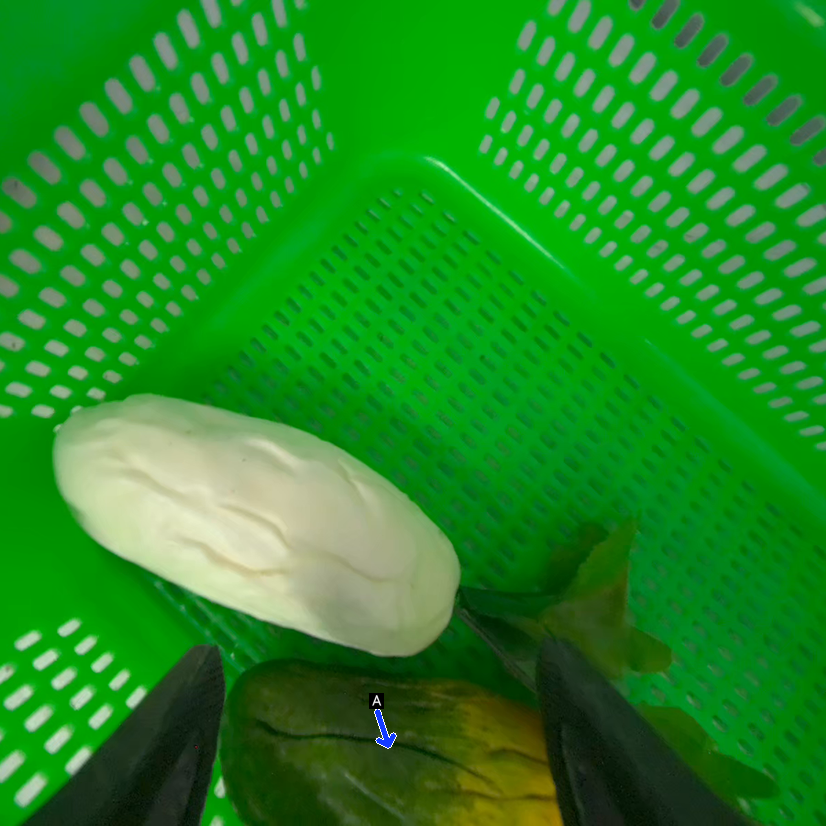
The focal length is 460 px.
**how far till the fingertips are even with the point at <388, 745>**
About 13mm.

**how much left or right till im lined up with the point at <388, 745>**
Right 5mm.

